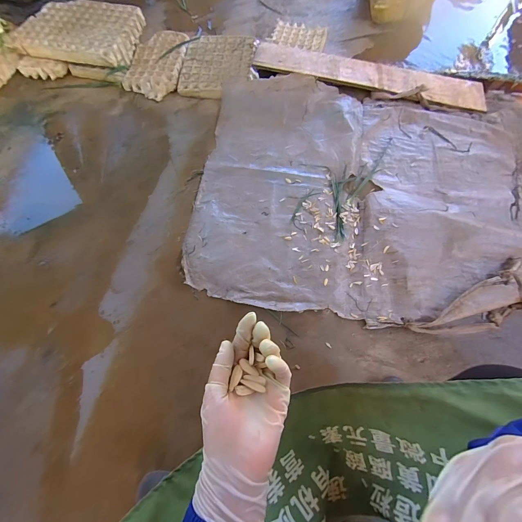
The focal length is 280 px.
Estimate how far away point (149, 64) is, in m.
1.06
